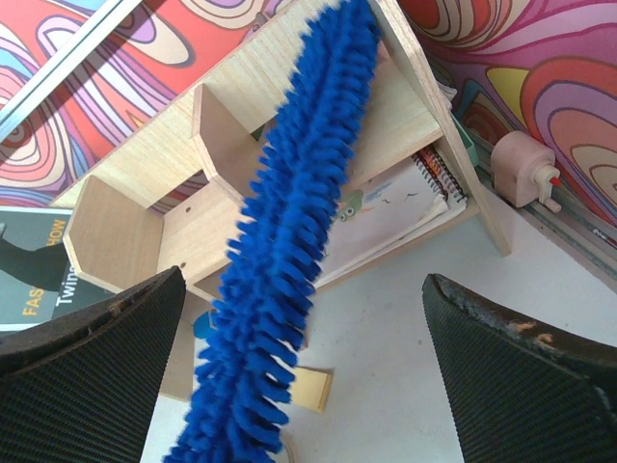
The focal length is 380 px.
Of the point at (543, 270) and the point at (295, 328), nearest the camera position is the point at (295, 328).
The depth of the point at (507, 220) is 519 millimeters.
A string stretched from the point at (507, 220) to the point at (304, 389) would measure 373 millimeters.
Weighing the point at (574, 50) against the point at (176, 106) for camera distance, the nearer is the point at (574, 50).
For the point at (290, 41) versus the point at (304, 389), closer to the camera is the point at (290, 41).
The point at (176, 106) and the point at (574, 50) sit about 386 millimeters from each other.
